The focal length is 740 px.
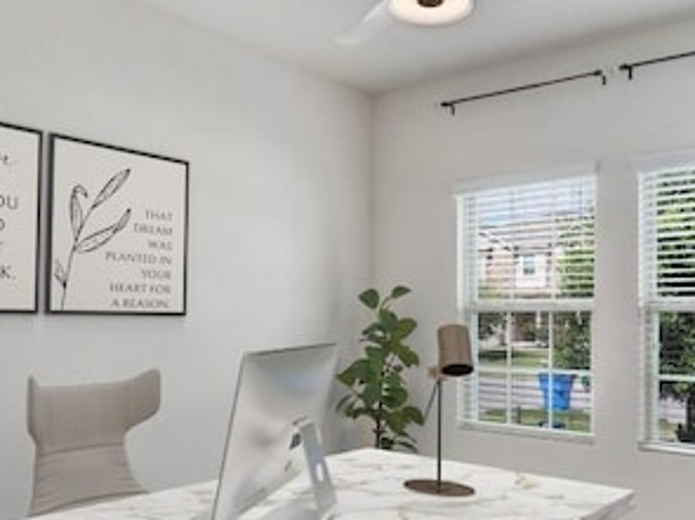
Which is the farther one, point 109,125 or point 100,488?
point 109,125

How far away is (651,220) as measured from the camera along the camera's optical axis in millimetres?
3663

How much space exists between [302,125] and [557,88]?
151cm

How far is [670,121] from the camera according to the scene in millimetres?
3594

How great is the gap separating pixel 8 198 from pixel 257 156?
1406 millimetres

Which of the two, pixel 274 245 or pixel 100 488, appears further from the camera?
pixel 274 245

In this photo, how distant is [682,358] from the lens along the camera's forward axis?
3508 mm

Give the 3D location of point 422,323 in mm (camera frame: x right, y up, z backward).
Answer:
(486, -405, -4623)

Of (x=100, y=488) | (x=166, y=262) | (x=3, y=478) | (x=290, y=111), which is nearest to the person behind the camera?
(x=100, y=488)

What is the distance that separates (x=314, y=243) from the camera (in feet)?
15.1

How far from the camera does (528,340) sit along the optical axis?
4.18m

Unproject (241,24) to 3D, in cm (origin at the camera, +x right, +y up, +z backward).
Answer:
(-52, 119, -394)

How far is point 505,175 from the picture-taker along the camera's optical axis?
426 centimetres

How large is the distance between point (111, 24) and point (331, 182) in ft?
5.13

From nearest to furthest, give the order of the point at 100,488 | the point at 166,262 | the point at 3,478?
the point at 100,488, the point at 3,478, the point at 166,262

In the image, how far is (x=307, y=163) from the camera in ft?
15.0

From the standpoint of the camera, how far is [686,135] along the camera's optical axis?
139 inches

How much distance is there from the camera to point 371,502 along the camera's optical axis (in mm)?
2041

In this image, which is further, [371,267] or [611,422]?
[371,267]

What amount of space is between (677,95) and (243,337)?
2598mm

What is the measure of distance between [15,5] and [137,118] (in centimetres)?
67

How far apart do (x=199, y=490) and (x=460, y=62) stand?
9.86ft

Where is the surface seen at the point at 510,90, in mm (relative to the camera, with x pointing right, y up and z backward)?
(949, 972, -4257)
